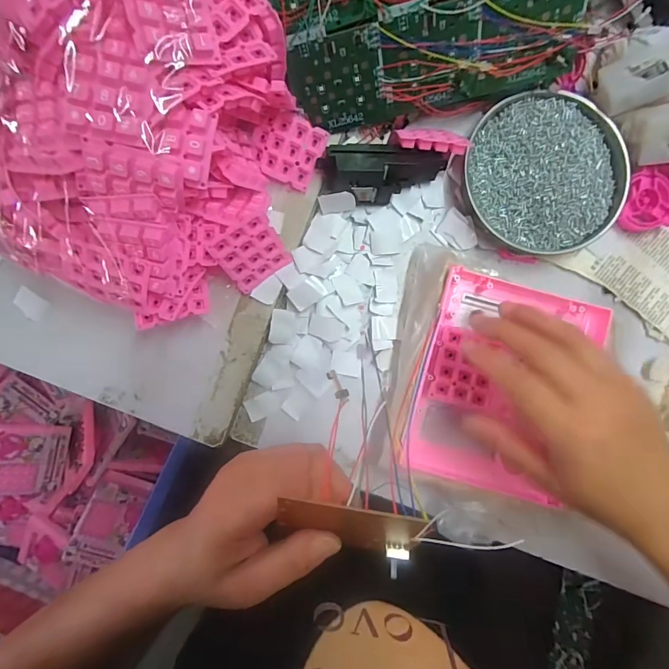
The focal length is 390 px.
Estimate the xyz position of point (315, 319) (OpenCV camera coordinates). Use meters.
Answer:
(-0.016, -0.013, 0.344)

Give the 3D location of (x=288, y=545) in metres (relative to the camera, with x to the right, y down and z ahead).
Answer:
(-0.024, 0.110, 0.205)

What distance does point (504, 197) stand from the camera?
13.62 inches

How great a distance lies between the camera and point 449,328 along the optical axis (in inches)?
12.32

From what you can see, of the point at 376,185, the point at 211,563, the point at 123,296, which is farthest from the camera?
the point at 376,185

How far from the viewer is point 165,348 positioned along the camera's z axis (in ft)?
1.122

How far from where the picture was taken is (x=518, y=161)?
1.123 feet

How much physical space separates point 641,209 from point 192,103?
370 mm

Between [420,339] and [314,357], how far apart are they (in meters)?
0.094

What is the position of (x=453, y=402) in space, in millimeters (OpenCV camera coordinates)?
(93, 53, 309)

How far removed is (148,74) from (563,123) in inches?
12.50

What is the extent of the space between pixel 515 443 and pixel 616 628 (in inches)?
32.68

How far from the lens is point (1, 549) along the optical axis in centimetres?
84.0

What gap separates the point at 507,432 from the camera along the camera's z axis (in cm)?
25.1

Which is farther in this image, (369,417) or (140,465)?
(140,465)

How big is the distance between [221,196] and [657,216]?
1.204ft

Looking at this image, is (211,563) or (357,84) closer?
(211,563)

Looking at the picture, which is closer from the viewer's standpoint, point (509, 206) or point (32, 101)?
point (32, 101)

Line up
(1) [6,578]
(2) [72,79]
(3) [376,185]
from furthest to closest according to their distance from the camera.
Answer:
(1) [6,578], (3) [376,185], (2) [72,79]

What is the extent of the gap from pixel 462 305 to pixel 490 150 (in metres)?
0.138

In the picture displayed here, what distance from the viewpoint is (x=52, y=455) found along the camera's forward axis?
77.2 centimetres

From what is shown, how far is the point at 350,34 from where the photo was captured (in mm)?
284

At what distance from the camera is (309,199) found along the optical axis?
0.339 m
